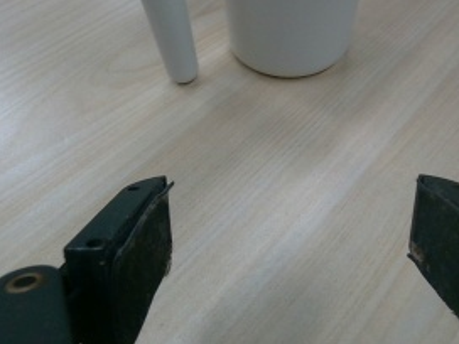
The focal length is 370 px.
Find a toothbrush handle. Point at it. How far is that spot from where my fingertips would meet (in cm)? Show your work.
Where the fingertips would meet: pixel (294, 196), depth ~ 11.4 cm
Toothbrush handle: pixel (172, 44), depth ~ 17.9 cm
Forward = object depth - fingertip depth = 17.9 - 11.4 = 6.5 cm
Right of the fingertips ~ -5.4 cm
Down from the fingertips ~ -7.0 cm
Straight-line distance = sqrt(forward**2 + right**2 + down**2) = sqrt(6.5**2 + (-5.4)**2 + (-7.0)**2) = 11.0 cm
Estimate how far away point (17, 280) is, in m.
0.066
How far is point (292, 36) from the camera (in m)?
0.180
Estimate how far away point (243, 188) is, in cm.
16.3
